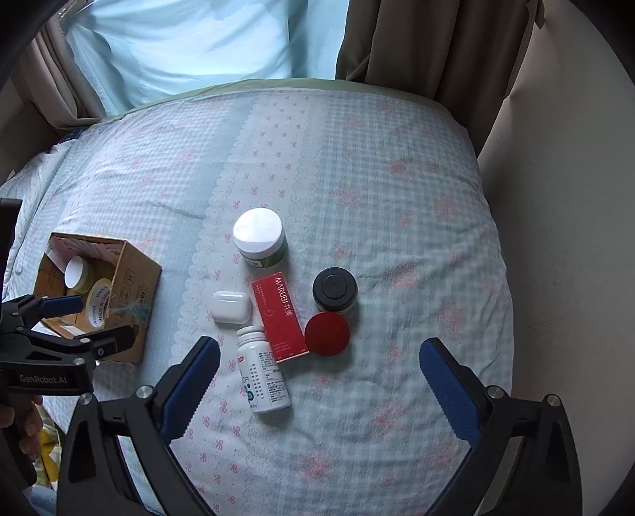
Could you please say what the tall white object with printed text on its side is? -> A white bottle with a label
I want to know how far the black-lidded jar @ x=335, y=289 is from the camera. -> Approximately 281 mm
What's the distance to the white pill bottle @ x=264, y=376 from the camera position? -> Approximately 253 mm
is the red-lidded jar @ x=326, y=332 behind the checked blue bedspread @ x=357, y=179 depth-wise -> No
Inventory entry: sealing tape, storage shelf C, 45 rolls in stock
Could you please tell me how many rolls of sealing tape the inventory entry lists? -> The entry lists 45 rolls of sealing tape.
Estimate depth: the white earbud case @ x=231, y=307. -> Approximately 306 mm
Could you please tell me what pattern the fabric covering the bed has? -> Checks with small pink flowers
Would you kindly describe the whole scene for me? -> A bed with a patterned cover has several containers and a red box grouped near its middle, with an open cardboard box of more containers to the left. Black gripper arms with blue pads reach in from the lower part of the view. Brown curtains and a light blue cloth are at the far end, beside a plain wall on the right.
